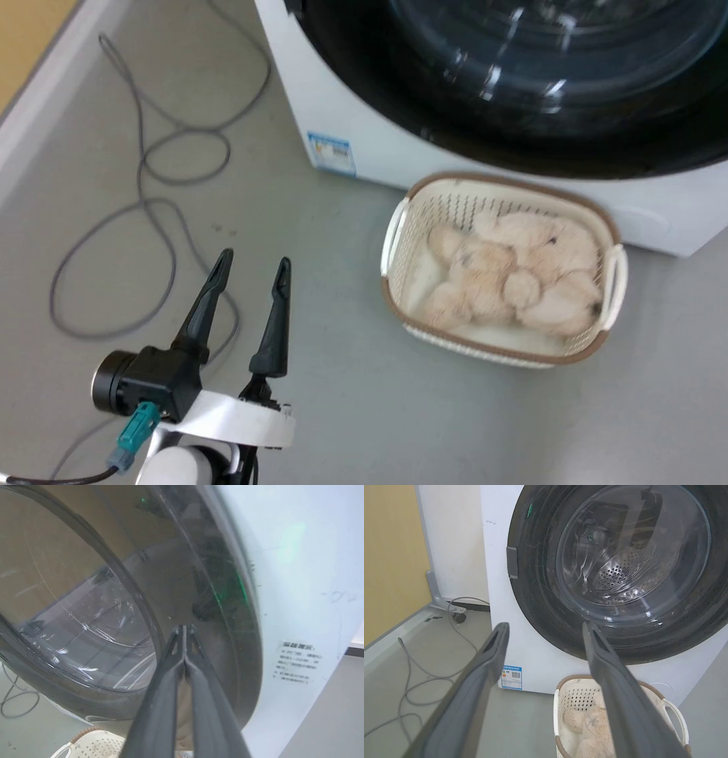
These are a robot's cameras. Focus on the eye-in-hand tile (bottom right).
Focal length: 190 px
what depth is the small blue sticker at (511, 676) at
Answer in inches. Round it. Measured from the camera, the small blue sticker at (511, 676) is 24 in away.
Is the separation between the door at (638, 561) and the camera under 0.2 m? no
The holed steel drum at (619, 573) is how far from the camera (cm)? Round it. From the lens, the holed steel drum at (619, 573) is about 44 cm away.
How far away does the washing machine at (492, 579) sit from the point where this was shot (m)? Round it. The distance from the camera to the washing machine at (492, 579) is 0.42 m.
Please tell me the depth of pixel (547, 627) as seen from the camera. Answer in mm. Pixel (547, 627) lies at roughly 446 mm from the camera.
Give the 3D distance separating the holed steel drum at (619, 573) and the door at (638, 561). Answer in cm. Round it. The holed steel drum at (619, 573) and the door at (638, 561) sit about 5 cm from each other.
